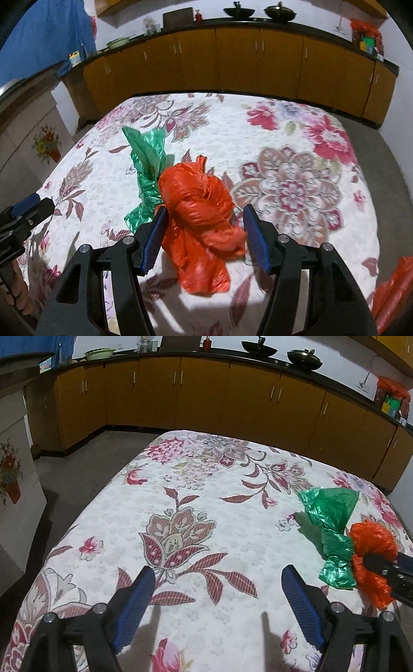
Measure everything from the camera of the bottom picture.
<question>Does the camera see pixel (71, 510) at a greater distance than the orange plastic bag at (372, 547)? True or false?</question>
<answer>True</answer>
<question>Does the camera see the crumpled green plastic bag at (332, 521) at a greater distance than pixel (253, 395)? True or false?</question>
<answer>False</answer>
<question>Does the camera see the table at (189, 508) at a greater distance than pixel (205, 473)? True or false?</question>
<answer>False</answer>
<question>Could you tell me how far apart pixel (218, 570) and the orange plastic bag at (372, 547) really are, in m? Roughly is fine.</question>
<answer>0.17 meters</answer>
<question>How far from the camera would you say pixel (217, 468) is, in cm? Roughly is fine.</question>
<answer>29 centimeters</answer>
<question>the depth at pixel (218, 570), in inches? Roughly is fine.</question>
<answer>6 inches</answer>
